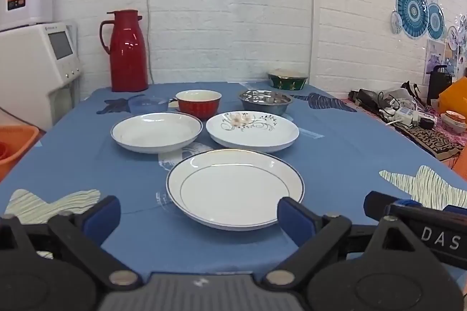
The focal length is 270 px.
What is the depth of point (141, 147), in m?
0.44
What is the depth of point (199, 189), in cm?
36.4
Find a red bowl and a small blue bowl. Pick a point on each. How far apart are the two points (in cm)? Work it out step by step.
Red bowl: pixel (198, 102), depth ≈ 59.6 cm
Small blue bowl: pixel (146, 104), depth ≈ 76.6 cm
Gap across the image ≈ 15.6 cm
Depth gap = 76.6 - 59.6 = 17.0 cm
Distance = sqrt(gap across the image^2 + depth gap^2) = sqrt(15.6^2 + 17.0^2) = 23.1 cm
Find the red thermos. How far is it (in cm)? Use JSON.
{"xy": [127, 51], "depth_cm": 88.1}
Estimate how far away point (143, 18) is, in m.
0.95
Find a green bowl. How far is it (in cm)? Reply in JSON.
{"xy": [288, 79], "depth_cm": 93.5}
